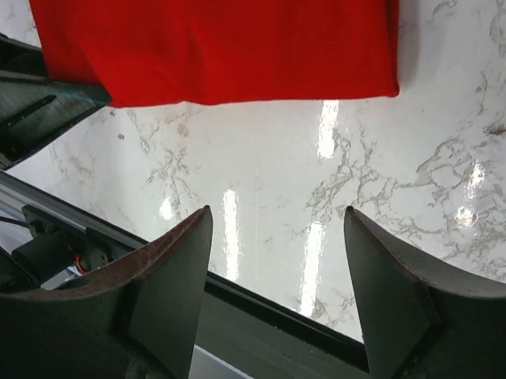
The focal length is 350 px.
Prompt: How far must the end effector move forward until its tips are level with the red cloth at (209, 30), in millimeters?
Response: Around 121 millimeters.

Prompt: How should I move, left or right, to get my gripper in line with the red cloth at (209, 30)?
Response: Left.

